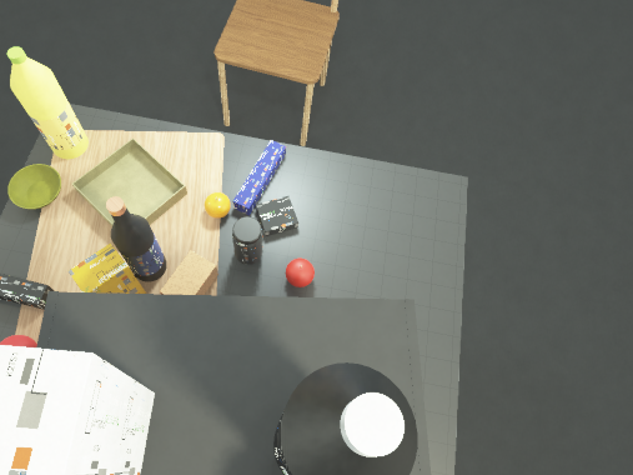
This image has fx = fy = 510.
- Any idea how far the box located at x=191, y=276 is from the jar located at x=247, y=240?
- About 14.9 cm.
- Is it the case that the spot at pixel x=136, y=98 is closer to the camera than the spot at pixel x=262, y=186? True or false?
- False.
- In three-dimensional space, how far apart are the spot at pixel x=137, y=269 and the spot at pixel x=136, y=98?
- About 166.6 cm.
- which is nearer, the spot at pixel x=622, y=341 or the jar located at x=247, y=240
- The jar located at x=247, y=240.
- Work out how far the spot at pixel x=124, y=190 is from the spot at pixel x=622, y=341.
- About 206.1 cm.
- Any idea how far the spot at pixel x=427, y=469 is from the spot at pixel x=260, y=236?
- About 62.6 cm.
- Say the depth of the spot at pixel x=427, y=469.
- About 53.9 cm.
